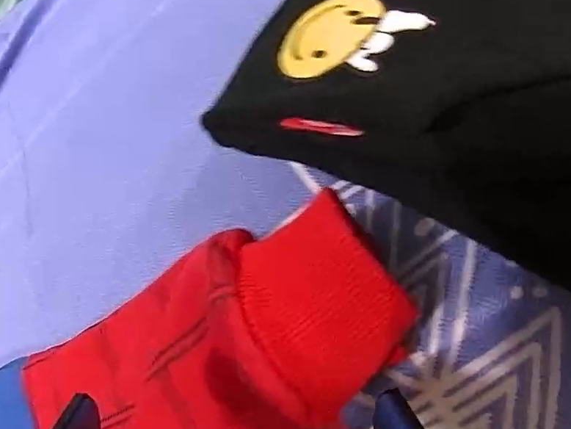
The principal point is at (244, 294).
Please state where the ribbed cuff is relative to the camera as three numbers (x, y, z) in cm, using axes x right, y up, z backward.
(2.6, -0.9, -13.6)
